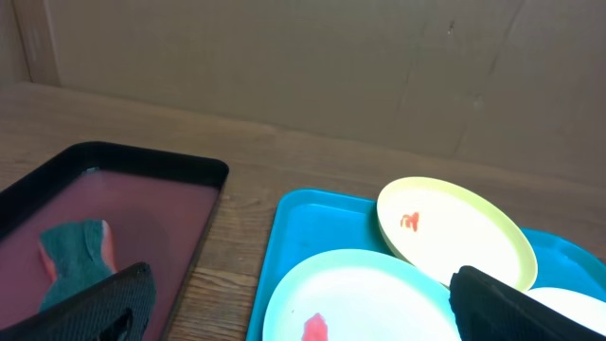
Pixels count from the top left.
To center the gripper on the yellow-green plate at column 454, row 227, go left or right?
Right.
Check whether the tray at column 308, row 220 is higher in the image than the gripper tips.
Yes.
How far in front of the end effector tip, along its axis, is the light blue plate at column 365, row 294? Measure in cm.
Around 14.1 centimeters.
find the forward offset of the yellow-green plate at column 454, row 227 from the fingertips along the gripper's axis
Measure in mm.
Around 257 millimeters.
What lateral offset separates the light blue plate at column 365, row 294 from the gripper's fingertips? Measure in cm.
Right: 5.8 centimeters.
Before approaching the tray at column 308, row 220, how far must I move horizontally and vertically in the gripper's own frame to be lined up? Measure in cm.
Right: 0.5 centimeters, down: 14.6 centimeters.
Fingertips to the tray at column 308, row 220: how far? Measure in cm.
Around 28.1 centimeters.
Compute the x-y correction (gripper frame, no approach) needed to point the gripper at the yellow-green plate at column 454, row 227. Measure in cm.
Right: 19.7 centimeters, down: 17.0 centimeters.
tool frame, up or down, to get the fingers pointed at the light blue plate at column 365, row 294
Down.
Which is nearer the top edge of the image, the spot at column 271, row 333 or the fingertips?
The fingertips.
